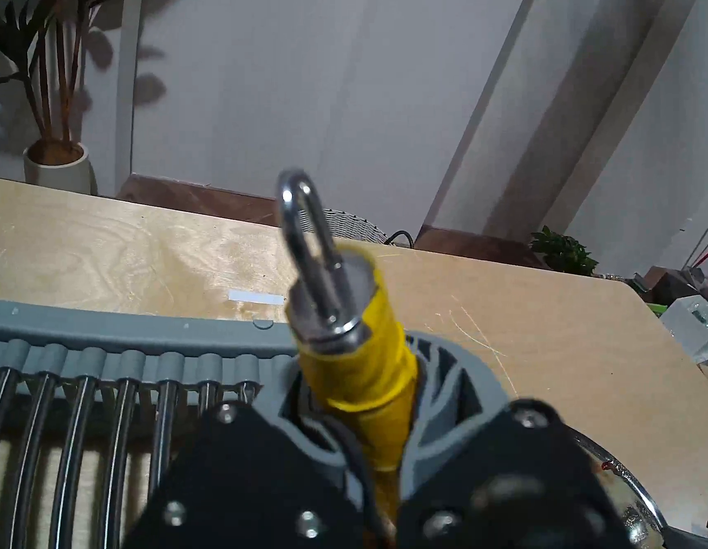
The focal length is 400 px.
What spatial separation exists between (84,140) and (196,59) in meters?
0.510

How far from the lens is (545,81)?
5.336 ft

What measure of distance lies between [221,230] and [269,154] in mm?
1424

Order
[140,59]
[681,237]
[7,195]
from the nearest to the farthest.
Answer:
[7,195] → [140,59] → [681,237]

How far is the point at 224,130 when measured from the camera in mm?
1618

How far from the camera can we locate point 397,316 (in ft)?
1.205

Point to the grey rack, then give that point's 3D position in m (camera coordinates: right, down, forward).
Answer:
(69,340), at (-0.121, 0.030, 0.166)

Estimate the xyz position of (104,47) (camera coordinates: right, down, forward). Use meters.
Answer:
(-0.836, -0.724, 1.174)

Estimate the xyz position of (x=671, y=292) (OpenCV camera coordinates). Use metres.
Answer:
(1.872, 0.148, 2.116)

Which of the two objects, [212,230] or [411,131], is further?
[411,131]

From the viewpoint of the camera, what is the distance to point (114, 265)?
315 millimetres

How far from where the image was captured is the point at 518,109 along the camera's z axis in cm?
170.0

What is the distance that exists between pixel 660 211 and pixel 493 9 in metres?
1.571

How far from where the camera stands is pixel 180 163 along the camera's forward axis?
1.694m

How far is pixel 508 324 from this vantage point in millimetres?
403

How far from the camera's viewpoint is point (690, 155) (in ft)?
5.785

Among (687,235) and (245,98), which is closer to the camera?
(245,98)

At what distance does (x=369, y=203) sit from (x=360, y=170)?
0.554 feet
